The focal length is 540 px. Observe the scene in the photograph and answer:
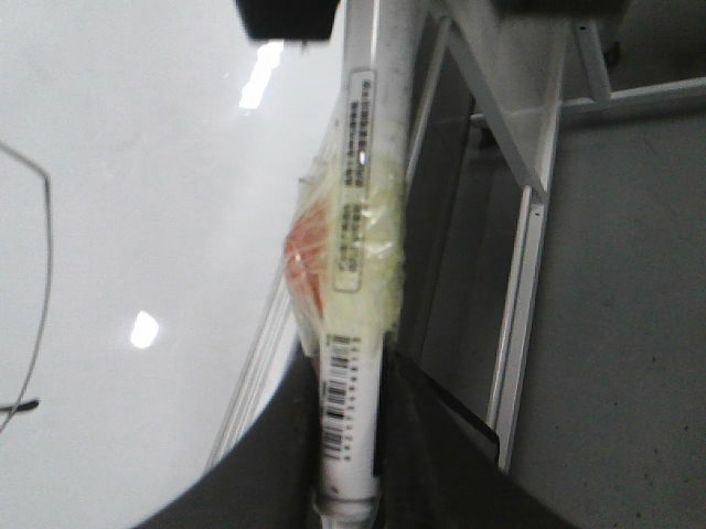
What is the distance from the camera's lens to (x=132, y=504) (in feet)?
0.670

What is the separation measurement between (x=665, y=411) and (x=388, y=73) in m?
1.050

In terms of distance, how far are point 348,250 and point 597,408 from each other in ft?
3.432

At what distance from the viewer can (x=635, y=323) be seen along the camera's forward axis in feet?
3.431

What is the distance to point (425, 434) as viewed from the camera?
3.27 inches

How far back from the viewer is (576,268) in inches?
45.34

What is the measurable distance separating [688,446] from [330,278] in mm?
1031

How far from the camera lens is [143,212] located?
0.236m

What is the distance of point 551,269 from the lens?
46.22 inches

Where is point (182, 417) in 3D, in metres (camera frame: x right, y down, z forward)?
(-0.068, 0.070, 0.219)

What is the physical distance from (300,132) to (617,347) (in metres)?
0.961

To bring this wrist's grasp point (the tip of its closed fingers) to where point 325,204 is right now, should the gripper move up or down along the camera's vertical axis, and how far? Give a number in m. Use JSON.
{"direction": "up", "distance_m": 0.041}

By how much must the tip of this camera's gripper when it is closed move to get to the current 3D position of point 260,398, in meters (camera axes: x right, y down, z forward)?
(-0.038, 0.032, 0.112)

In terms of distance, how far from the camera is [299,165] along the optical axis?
27.4 centimetres

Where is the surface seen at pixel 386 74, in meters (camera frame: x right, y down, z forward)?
(0.006, -0.033, 0.107)

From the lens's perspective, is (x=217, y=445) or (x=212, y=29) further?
(x=212, y=29)

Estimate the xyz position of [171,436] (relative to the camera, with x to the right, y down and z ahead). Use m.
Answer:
(-0.072, 0.077, 0.216)

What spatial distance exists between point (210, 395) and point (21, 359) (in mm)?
70

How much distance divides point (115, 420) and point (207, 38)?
18.3 centimetres

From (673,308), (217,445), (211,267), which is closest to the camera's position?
(217,445)

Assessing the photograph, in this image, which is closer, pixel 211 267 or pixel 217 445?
pixel 217 445

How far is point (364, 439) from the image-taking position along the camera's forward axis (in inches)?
4.08

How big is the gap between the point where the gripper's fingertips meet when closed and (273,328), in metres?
0.129

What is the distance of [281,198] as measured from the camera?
26.4cm

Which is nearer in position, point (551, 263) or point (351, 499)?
point (351, 499)

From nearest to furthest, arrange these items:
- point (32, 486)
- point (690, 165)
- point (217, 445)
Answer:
point (32, 486) < point (217, 445) < point (690, 165)

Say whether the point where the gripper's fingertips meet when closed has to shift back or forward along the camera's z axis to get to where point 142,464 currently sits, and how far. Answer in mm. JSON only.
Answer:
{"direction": "forward", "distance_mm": 93}
